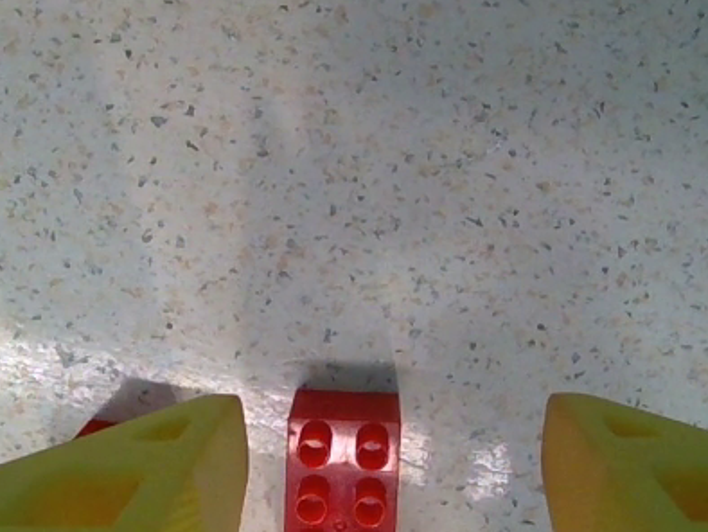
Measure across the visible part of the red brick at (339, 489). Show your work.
Physical size: about 3.1 cm
Endpoints: (286, 487), (396, 492)
Size in the image = sqrt((396 - 286)^2 + (492 - 487)^2) = 110 px
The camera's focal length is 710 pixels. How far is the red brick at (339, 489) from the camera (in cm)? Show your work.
Depth = focal length * physical size / size in the image = 710 * 3.1 / 110 = 20.0 cm
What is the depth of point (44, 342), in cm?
21.0
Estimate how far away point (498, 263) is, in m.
0.209
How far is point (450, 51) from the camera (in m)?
0.203
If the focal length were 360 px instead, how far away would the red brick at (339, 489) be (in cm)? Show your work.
Depth = focal length * physical size / size in the image = 360 * 3.1 / 110 = 10.1 cm
